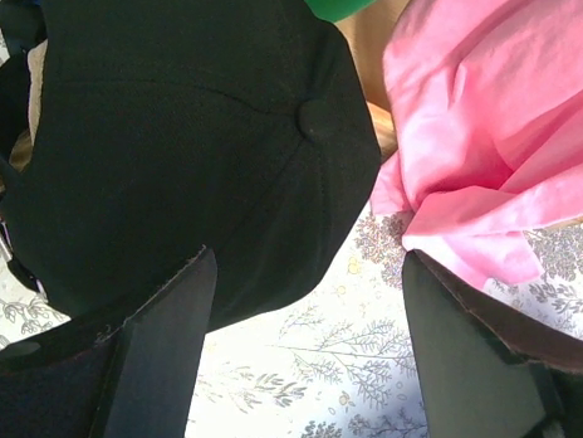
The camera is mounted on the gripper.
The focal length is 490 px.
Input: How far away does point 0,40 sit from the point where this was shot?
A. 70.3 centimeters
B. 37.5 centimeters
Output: B
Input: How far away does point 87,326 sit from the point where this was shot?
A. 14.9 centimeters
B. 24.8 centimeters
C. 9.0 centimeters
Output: C
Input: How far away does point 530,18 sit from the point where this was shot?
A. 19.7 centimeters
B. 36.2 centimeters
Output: B
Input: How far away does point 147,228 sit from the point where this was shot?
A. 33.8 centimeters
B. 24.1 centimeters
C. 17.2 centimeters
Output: C
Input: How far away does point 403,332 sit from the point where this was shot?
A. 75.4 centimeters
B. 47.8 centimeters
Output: B
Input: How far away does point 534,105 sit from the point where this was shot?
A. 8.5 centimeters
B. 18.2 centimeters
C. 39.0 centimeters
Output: C
